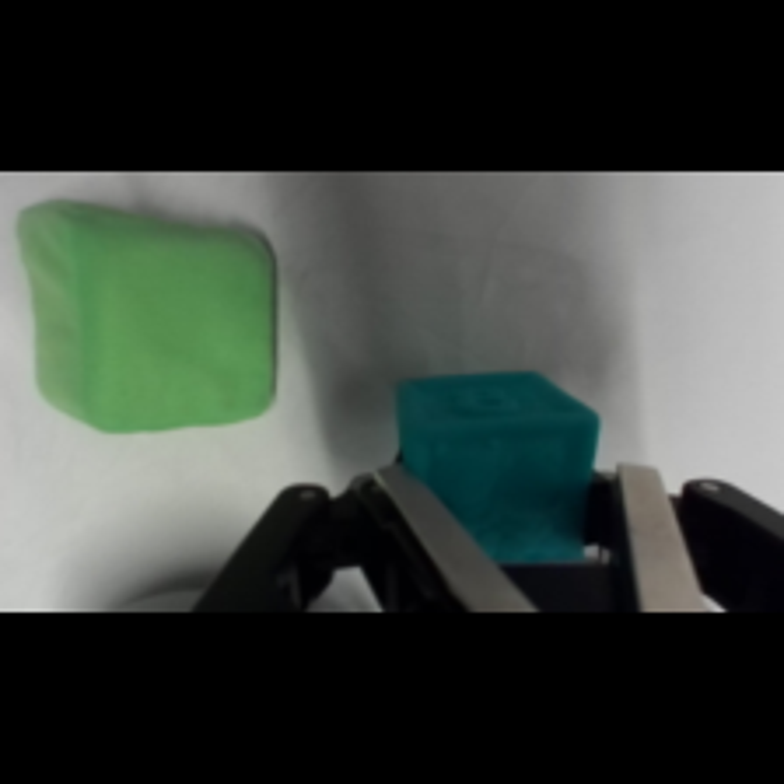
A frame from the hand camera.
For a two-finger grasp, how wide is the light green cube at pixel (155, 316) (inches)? My estimate is 3.5 inches.
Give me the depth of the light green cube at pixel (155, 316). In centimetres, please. Depth: 14.2 centimetres.
